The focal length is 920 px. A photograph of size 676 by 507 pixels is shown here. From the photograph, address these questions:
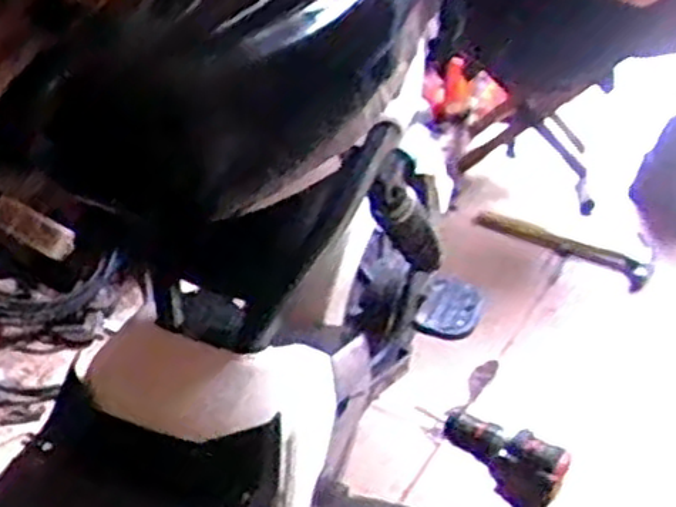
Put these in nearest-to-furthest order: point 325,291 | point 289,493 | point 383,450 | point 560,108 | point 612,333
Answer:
point 289,493
point 325,291
point 383,450
point 612,333
point 560,108

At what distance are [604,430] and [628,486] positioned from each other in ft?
0.334

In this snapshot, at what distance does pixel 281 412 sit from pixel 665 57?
132.4 cm

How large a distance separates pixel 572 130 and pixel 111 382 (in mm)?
1499

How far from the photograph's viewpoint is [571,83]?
1911 mm

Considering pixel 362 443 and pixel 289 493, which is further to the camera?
pixel 362 443

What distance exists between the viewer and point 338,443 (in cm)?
101.8

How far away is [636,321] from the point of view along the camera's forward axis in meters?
1.695

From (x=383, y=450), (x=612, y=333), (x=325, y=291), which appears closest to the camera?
(x=325, y=291)

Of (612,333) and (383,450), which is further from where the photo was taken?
(612,333)

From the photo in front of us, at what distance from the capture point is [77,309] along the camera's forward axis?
1549 millimetres

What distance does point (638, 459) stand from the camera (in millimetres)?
1456

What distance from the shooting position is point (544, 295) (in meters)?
1.673

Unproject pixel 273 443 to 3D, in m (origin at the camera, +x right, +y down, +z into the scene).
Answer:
(-0.056, 0.167, 0.812)

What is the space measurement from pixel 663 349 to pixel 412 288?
67.9 centimetres

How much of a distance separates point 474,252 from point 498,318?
144mm

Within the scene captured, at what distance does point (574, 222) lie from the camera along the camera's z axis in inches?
79.64

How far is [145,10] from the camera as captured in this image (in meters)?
1.376

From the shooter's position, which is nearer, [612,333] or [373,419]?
[373,419]

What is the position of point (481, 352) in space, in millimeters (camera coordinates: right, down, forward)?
(233, 161, 1507)

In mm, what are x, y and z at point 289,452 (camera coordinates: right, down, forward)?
(-43, 177, 821)

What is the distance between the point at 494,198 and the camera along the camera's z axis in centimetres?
199.0

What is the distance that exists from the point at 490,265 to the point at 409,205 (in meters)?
0.769
